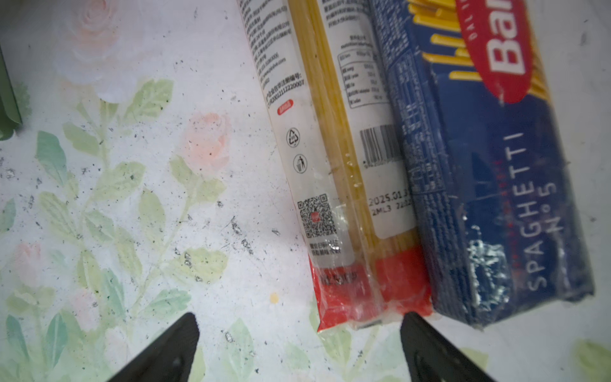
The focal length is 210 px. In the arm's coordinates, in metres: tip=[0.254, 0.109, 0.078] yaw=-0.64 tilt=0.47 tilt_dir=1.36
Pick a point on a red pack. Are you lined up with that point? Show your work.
Red pack: pixel (347, 166)
Where the gripper would land: (314, 274)
Gap right in the image: about 0.021 m
Gap up in the image: about 0.068 m
Image right, in the arm's axes = (cos(yaw), sin(yaw)) = (cos(-0.64), sin(-0.64)) = (0.802, -0.597)
Image up, in the arm's axes = (-sin(yaw), cos(yaw)) = (0.597, 0.802)
Move = gap right * image right + gap up * image up = 0.021 * (0.802, -0.597) + 0.068 * (0.597, 0.802) = (0.057, 0.042) m
Goal = tip + move = (0.254, 0.109) + (0.057, 0.042) = (0.311, 0.151) m
Distance to move = sqrt(0.057^2 + 0.042^2) = 0.071 m
Lined up (within 0.02 m)? 0.071 >= 0.02, so no
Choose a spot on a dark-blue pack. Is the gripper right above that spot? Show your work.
Dark-blue pack: pixel (489, 185)
Where the gripper would land: (314, 274)
Gap right in the image: about 0.086 m
Gap up in the image: about 0.058 m
Image right, in the arm's axes = (cos(yaw), sin(yaw)) = (cos(-0.64), sin(-0.64)) = (0.802, -0.597)
Image up, in the arm's axes = (-sin(yaw), cos(yaw)) = (0.597, 0.802)
Move = gap right * image right + gap up * image up = 0.086 * (0.802, -0.597) + 0.058 * (0.597, 0.802) = (0.104, -0.005) m
Goal = tip + move = (0.254, 0.109) + (0.104, -0.005) = (0.358, 0.104) m
Distance to move = sqrt(0.104^2 + (-0.005)^2) = 0.104 m
Lined up (within 0.02 m)? 0.104 >= 0.02, so no
